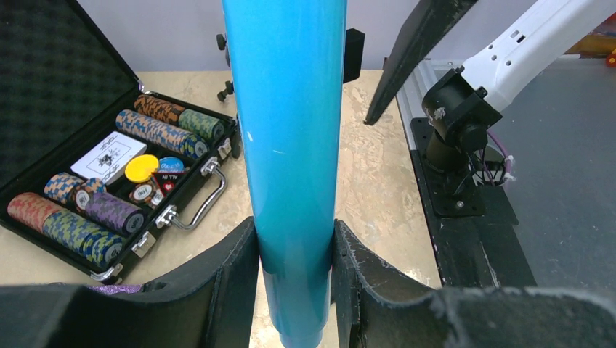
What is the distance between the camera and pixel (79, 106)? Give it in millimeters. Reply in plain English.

Pixel (79, 106) appears at a camera distance of 498 mm.

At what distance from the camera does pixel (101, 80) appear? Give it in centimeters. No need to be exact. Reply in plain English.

From where the picture was taken, pixel (101, 80) is about 52 cm away.

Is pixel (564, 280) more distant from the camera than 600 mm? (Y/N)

N

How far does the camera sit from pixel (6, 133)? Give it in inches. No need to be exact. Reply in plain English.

Pixel (6, 133) has a depth from the camera of 17 in.

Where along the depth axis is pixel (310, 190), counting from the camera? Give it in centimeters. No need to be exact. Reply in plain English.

From the lens, pixel (310, 190) is about 10 cm away.

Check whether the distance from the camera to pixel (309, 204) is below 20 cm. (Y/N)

Y

